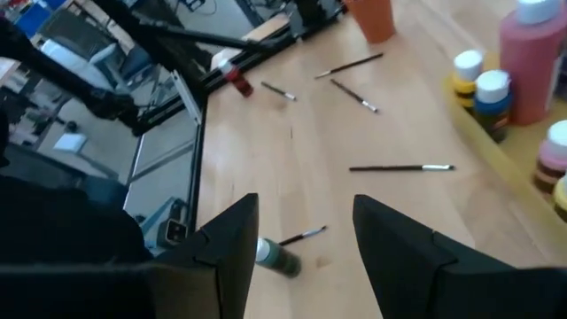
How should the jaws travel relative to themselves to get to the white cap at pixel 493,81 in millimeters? Right by 202 millimetres / up by 27 millimetres / forward by 202 millimetres
